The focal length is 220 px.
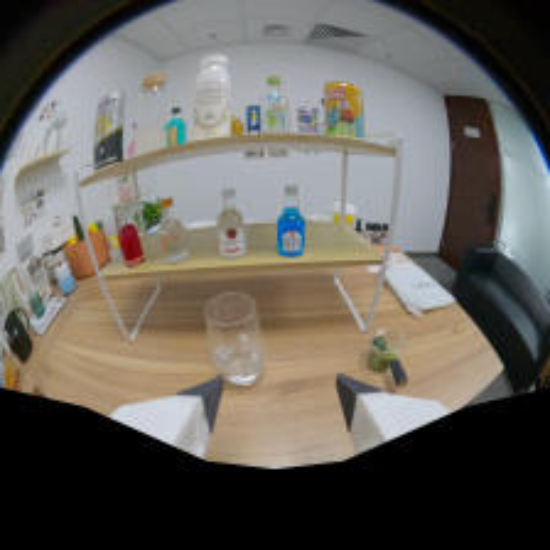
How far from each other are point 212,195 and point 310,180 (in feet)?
3.176

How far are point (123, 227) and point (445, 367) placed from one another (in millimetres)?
614

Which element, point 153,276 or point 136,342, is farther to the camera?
point 136,342

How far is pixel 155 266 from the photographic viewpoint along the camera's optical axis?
0.295m

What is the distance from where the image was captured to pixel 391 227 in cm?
27.0

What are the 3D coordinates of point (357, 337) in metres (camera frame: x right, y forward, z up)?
(0.155, 0.374, -0.116)

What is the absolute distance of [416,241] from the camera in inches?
91.74

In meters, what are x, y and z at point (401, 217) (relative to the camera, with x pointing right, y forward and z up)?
(1.497, 2.161, 0.704)

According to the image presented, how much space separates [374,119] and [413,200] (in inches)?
42.08

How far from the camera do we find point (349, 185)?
196.7cm

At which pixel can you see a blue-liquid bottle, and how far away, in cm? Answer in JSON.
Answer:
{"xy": [290, 224], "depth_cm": 28.2}

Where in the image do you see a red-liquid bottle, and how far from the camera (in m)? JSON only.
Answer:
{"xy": [128, 244], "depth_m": 0.279}

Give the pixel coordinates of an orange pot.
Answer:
[82,254]

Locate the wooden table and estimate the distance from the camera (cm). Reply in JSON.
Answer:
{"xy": [136, 357], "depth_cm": 32.3}

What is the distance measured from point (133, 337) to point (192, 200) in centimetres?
187.8

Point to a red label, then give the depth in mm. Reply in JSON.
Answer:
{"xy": [232, 234], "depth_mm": 284}

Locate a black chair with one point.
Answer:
(507,308)

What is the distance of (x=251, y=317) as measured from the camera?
0.234 meters

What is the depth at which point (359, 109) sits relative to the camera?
0.200 meters

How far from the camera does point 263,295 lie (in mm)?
498

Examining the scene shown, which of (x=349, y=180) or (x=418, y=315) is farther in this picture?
(x=349, y=180)

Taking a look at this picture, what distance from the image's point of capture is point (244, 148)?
0.916 ft

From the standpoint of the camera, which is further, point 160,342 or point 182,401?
point 160,342
